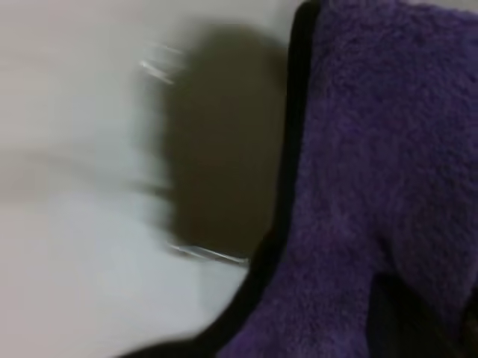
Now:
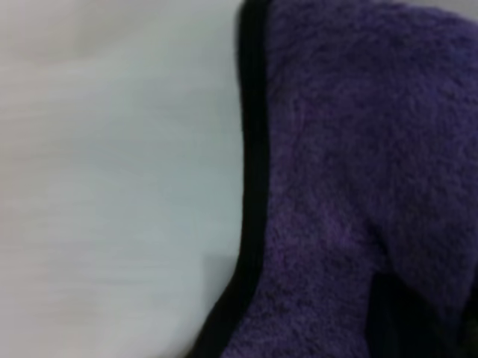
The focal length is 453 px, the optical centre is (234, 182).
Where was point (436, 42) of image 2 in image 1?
moved
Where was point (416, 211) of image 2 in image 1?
moved
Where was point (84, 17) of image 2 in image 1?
out of view
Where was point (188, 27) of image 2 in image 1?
out of view
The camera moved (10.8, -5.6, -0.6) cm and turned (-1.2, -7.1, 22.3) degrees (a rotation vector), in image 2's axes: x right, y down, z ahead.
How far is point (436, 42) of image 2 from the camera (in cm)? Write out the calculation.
Same point in image 1: it moved, so can't triangulate
Estimated depth ~ 11.8 cm
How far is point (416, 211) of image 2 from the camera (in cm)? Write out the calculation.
Same point in image 1: it moved, so can't triangulate
Estimated depth ~ 12.3 cm
